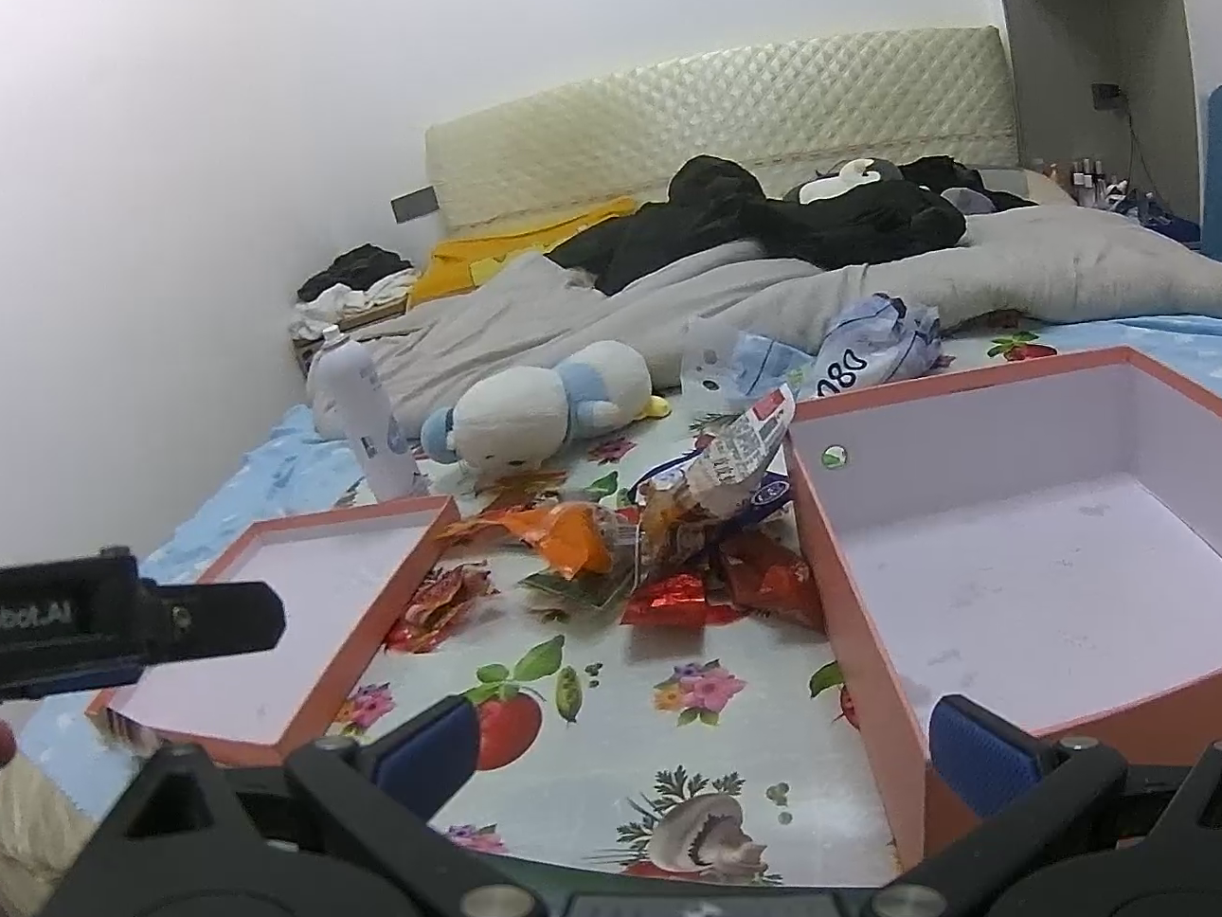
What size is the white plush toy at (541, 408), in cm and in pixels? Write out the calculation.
True size ~ 26.5 cm
Opposite edges: (429, 456), (646, 365)
Size in pixels = sqrt((646 - 429)**2 + (456 - 365)**2) = 235 px
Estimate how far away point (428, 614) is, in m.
0.55
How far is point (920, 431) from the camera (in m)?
0.52
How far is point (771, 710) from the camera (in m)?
0.41
